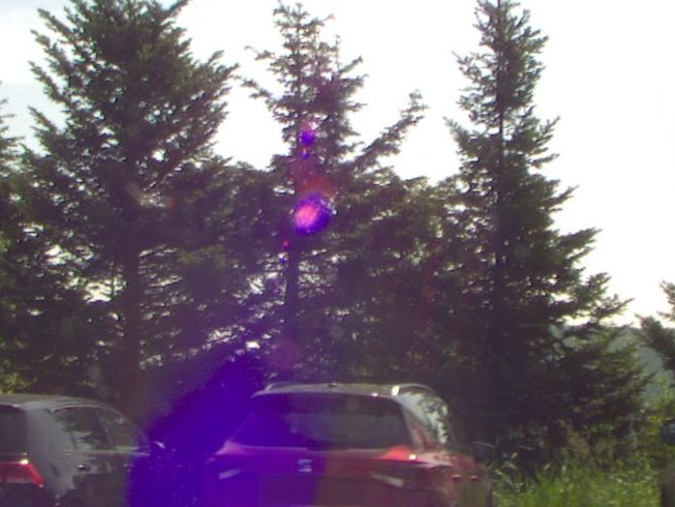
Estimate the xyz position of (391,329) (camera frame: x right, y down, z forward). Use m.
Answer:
(0.89, 1.26, 17.54)

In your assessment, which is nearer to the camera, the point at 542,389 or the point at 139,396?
the point at 139,396

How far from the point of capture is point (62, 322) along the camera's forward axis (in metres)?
14.3

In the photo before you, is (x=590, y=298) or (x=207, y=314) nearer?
(x=207, y=314)

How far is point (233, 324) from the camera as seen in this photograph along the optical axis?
51.0ft

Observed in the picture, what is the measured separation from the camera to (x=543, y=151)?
1974cm

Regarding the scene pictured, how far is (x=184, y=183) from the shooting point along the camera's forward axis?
16925mm

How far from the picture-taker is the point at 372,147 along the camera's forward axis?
19301 mm

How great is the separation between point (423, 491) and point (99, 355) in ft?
30.3

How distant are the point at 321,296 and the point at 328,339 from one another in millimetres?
790

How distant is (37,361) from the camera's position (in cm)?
1625

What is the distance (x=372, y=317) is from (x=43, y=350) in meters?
6.05

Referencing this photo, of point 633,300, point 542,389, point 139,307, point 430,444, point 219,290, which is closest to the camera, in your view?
point 430,444

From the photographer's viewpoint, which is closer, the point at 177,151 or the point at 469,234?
the point at 177,151

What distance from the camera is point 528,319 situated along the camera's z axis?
63.0 feet

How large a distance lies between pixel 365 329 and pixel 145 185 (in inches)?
175

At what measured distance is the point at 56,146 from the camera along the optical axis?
50.5ft

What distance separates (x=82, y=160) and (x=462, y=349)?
7513 mm

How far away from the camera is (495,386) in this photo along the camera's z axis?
19.0 metres

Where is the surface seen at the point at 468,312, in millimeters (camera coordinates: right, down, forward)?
(2268, 1012, 18000)

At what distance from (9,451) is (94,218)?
27.3 ft

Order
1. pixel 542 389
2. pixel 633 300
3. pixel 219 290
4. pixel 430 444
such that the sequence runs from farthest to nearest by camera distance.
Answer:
1. pixel 633 300
2. pixel 542 389
3. pixel 219 290
4. pixel 430 444

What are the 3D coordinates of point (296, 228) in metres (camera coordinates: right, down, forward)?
(-0.72, -0.40, 17.08)
